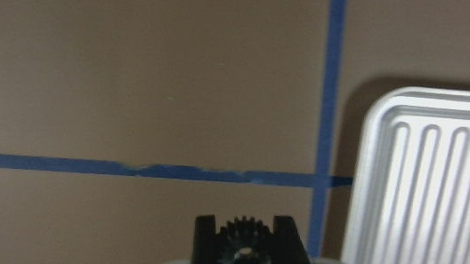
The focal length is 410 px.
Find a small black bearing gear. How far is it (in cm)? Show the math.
Pixel: (244, 239)
Edge pixels: (222, 250), (270, 250)
Apparent size = 270 - 222 = 48 px
Actual size ≈ 1.5 cm
Distance from the camera = focal length · actual size / apparent size = 410 · 1.5 / 48 = 12.8 cm
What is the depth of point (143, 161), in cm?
27.6
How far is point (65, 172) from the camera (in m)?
0.277
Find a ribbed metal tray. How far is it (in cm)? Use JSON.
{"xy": [422, 215], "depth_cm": 28.6}
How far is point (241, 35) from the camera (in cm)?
25.6
